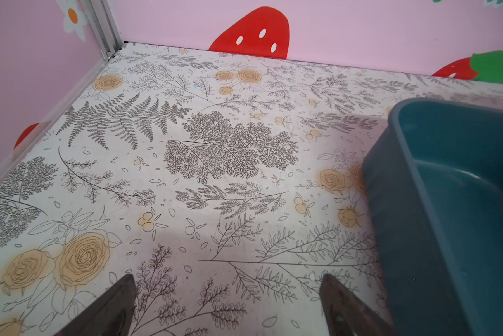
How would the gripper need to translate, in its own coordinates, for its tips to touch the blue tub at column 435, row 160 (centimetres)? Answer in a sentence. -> Go 23.2 cm to the right, 0.9 cm up and 13.0 cm forward.
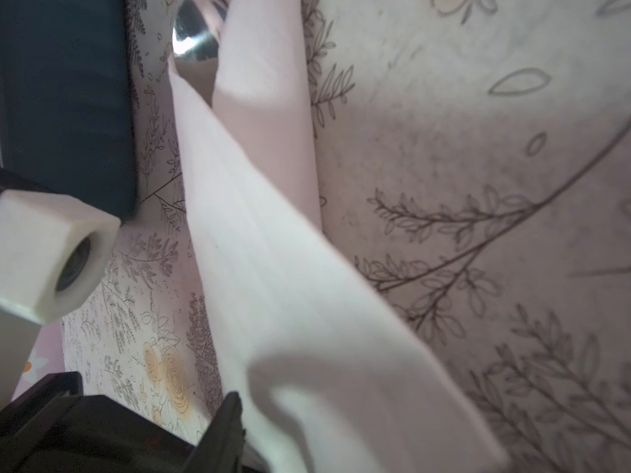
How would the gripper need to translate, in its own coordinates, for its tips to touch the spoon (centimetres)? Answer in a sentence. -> Go 2.8 cm to the left, 10.0 cm up and 5.9 cm forward.
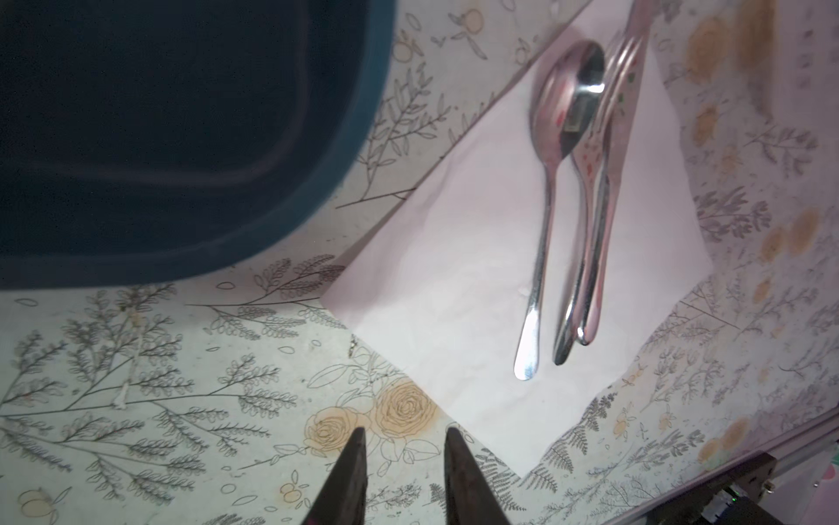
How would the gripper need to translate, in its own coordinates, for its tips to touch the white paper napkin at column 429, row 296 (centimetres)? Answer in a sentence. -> Go 1.3 cm to the right, 1.2 cm up and 6.6 cm forward.
